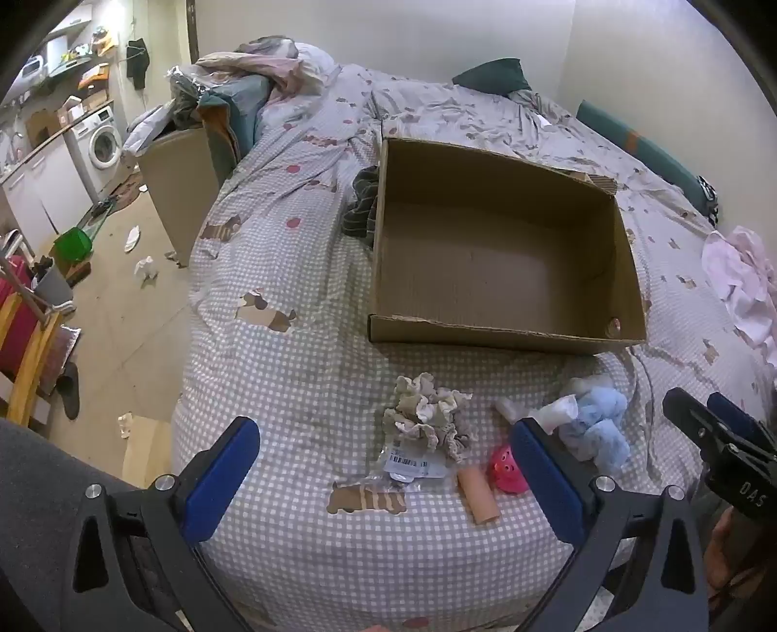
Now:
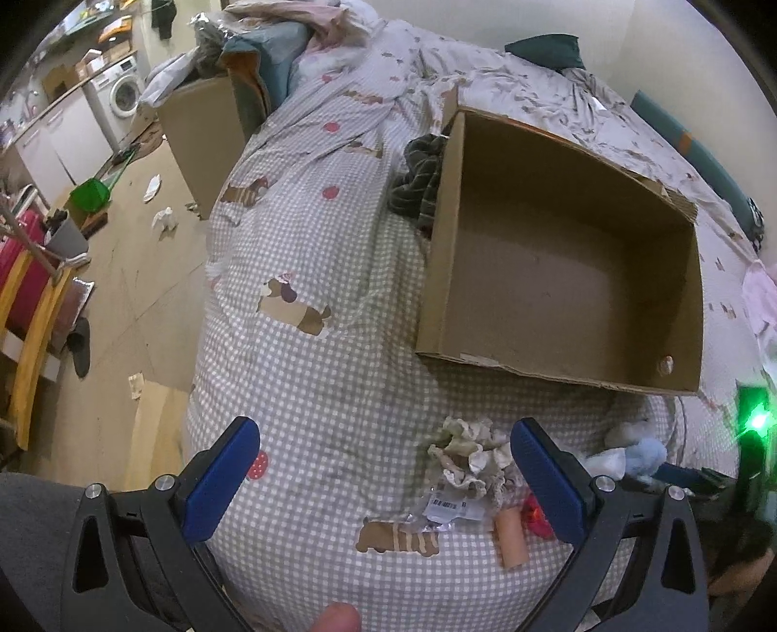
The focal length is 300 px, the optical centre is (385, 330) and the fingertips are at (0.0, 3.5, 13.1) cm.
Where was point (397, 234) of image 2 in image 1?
[350, 250]
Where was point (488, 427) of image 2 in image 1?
[429, 380]
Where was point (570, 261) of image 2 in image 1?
[504, 253]
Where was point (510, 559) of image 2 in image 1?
[480, 515]
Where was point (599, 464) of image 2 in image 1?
[549, 411]
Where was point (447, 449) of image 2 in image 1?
[398, 408]
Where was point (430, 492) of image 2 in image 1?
[387, 448]
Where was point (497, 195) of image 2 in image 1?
[430, 206]
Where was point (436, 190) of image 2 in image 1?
[376, 208]
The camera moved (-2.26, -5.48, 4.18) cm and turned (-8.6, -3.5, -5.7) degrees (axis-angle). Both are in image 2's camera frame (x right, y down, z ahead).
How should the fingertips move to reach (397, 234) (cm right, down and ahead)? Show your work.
Match in image 1: (350, 250)
Lens distortion: small
Corrected for the turn = (350, 250) rotated by (8.6, 3.5, 5.7) degrees = (378, 198)
Disparity in y = 198 - 234 = -36 px
Pixels from centre = 198 - 330 = -132 px
Depth = (focal length * move down - pixels from centre * move ahead) / disparity = (300 * (-5.48) - (-132) * 4.18) / (-36) = (-1644 - (-551.76)) / (-36) = -1092.24 / (-36) = 30.3 cm
Right of the camera: about 1.3 cm
Down from the camera: about -10.1 cm
From the fingertips = (right, down, depth) - fingertips = (1.3, -10.1, 30.3) - (0.0, 3.5, 13.1) = (1.3, -13.6, 17.2) cm
Would the fingertips close on that exact spot? no
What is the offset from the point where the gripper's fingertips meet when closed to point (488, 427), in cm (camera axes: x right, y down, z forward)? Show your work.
Match in image 1: (429, 380)
Lens distortion: small
Corrected for the turn = (429, 380) rotated by (8.6, 3.5, 5.7) degrees = (444, 340)
Disparity in y = 340 - 427 = -87 px
Pixels from centre = 340 - 330 = 10 px
Depth = (focal length * move down - pixels from centre * move ahead) / disparity = (300 * (-5.48) - 10 * 4.18) / (-87) = (-1644 - 41.8) / (-87) = -1685.8 / (-87) = 19.4 cm
Right of the camera: about 7.2 cm
Down from the camera: about 6.7 cm
From the fingertips = (right, down, depth) - fingertips = (7.2, 6.7, 19.4) - (0.0, 3.5, 13.1) = (7.2, 3.2, 6.3) cm
Would the fingertips close on that exact spot? no
